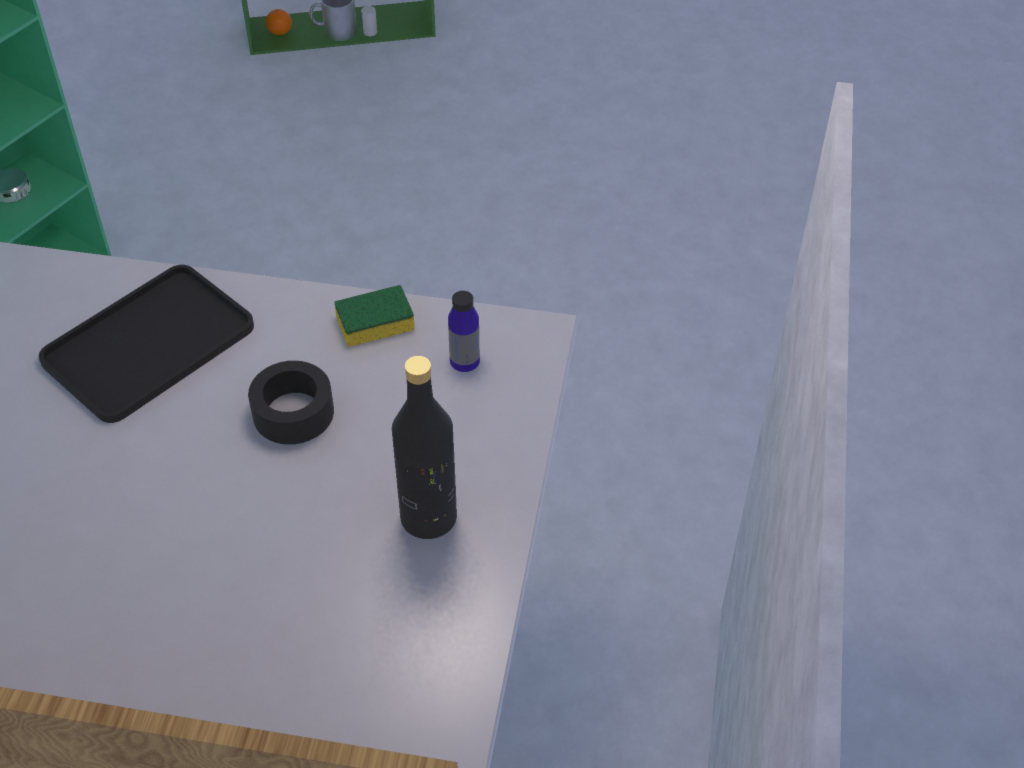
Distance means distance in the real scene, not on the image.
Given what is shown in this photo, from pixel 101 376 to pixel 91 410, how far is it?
0.067m

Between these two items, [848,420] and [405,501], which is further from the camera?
[848,420]

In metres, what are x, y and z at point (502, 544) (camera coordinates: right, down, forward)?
(-0.013, 0.211, 1.819)

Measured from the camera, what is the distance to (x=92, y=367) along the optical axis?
2.018 metres

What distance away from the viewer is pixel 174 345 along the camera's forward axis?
2.047 meters

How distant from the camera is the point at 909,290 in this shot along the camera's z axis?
10.520 feet

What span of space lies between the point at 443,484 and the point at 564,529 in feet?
3.416

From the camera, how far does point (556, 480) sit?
2.839 meters

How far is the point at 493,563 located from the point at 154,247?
1798 mm

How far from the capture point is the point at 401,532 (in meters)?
1.831

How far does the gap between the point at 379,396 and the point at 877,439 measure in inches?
52.71

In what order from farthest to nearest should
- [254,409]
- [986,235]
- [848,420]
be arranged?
1. [986,235]
2. [848,420]
3. [254,409]

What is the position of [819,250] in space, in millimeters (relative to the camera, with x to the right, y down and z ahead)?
(369, -160, 1657)

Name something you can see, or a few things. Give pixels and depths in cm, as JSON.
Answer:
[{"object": "sponge", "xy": [374, 315], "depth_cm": 204.5}]

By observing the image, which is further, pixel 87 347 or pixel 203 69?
pixel 203 69

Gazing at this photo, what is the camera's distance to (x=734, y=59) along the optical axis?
379.6 centimetres

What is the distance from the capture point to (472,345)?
198.1cm

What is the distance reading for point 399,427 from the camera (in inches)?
66.36
